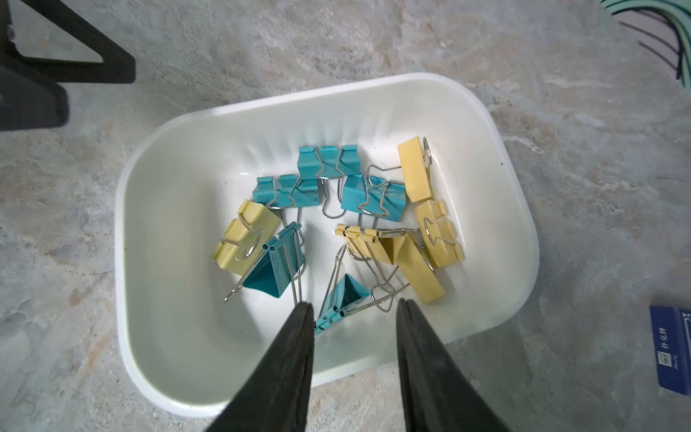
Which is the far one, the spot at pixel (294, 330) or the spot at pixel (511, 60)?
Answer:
The spot at pixel (511, 60).
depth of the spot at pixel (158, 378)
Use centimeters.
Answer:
12.9cm.
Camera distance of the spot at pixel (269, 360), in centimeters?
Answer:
6.3cm.
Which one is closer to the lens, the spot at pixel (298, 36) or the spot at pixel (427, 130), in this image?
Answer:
The spot at pixel (427, 130).
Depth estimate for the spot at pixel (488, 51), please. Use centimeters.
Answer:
28.2cm.
